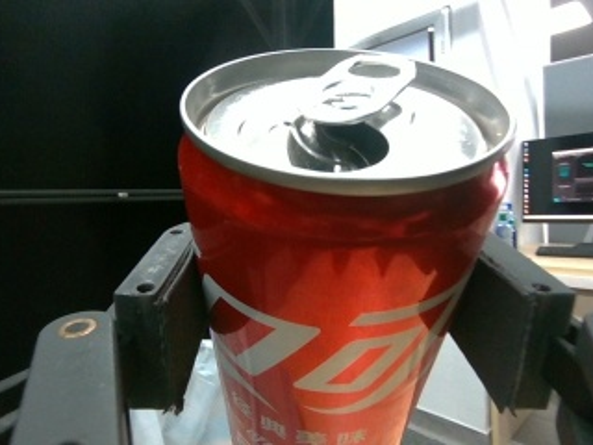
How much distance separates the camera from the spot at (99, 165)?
1.25 m

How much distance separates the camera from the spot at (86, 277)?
1.26 m

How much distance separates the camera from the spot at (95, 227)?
1.26 m

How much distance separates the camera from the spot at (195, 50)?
1.48 m

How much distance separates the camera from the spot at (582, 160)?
1.56 m

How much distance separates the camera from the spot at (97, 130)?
1.24 m

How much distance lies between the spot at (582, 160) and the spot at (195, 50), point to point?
1.53 m

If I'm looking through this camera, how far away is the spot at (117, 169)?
1.29 m

